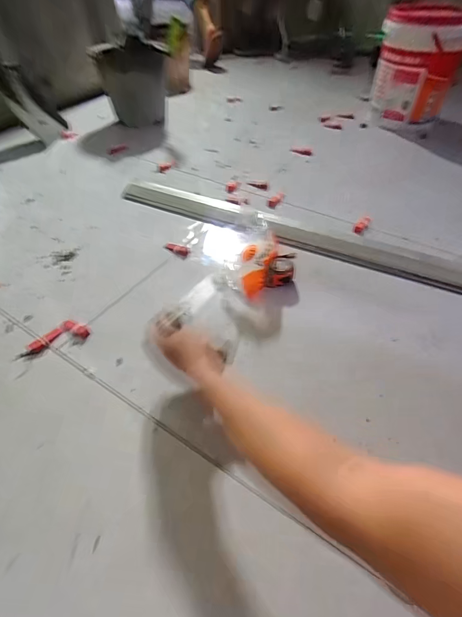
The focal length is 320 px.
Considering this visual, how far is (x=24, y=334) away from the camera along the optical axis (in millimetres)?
662

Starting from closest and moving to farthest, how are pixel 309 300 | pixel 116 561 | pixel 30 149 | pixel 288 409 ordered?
pixel 116 561, pixel 288 409, pixel 309 300, pixel 30 149

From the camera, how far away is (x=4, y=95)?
47.31 inches

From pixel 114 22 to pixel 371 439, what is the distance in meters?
1.795

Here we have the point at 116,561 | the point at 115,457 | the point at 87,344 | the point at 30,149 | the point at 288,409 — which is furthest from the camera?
the point at 30,149

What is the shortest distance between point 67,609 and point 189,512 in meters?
0.162

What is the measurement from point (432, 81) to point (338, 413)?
4.761 feet

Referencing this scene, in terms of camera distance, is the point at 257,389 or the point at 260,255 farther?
the point at 260,255

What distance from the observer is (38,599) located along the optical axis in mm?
347

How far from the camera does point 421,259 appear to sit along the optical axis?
78.8 cm

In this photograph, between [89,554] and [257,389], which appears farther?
[257,389]

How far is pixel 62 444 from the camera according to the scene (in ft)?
1.602

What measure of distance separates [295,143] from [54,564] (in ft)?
4.665

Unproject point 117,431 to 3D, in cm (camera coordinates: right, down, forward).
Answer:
(-18.0, 19.7, 49.6)

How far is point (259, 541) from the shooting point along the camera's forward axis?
0.397 metres

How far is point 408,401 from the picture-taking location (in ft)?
1.825

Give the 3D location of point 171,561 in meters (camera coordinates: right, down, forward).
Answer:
(-0.073, 0.313, 0.376)

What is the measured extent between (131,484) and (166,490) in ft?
0.166

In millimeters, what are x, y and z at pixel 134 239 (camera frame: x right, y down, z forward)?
(-262, -184, 885)

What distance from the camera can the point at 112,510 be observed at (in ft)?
1.370

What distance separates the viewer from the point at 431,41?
4.136ft

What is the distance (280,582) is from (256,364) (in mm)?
335

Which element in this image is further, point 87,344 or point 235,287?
point 235,287
